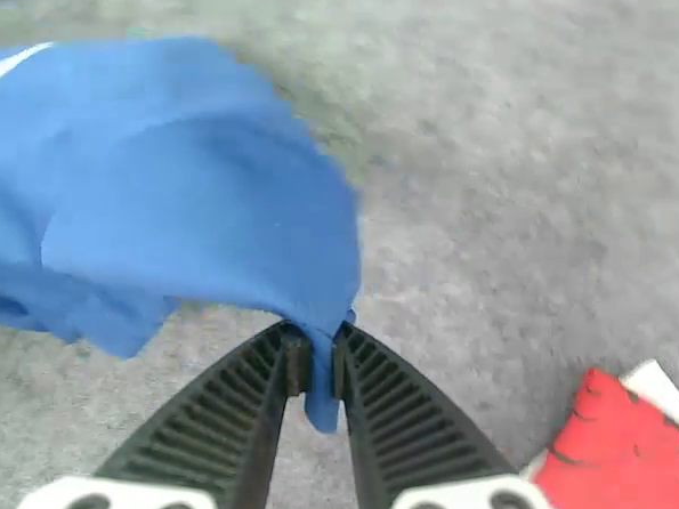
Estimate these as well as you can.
The spot at (399, 290) sits deeper in the scene than the spot at (403, 376), by 162 mm.
The spot at (528, 258) sits deeper in the scene than the spot at (100, 0), by 44 mm.
Straight-line distance, the spot at (403, 376) to the spot at (528, 258): 191 mm.
In this image, the depth of the spot at (517, 342) is roughly 284 mm.
